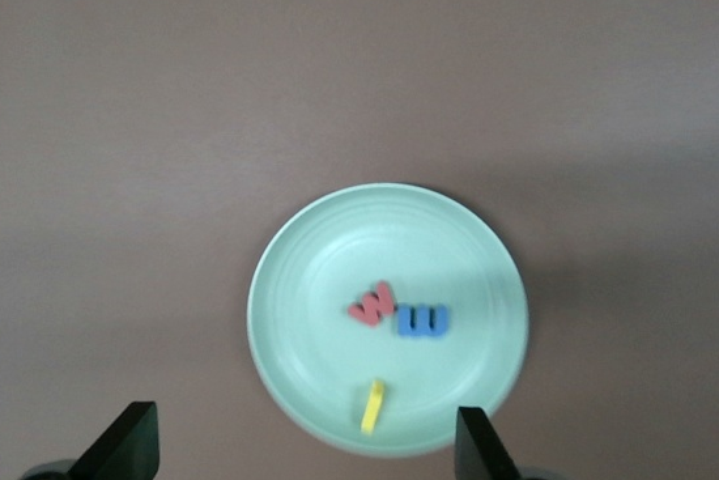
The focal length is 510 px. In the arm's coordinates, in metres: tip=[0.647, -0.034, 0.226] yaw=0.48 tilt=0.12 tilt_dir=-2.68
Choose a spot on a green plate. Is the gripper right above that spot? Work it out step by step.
Green plate: at (404, 234)
Going straight down, the gripper lands at: (360, 297)
Offset right in the image ≈ 0.033 m
Offset up in the image ≈ 0.047 m
Image right, in the arm's axes = (cos(yaw), sin(yaw)) = (cos(0.48), sin(0.48)) = (0.887, 0.462)
Image up, in the arm's axes = (-sin(yaw), cos(yaw)) = (-0.462, 0.887)
Move = offset right · image right + offset up · image up = 0.033 · (0.887, 0.462) + 0.047 · (-0.462, 0.887) = (0.008, 0.057) m
Goal = tip + move = (0.647, -0.034) + (0.008, 0.057) = (0.655, 0.023) m
Distance to move = √(0.008² + 0.057²) = 0.058 m
Lined up (within 0.02 m)? 0.058 ≥ 0.02, so no
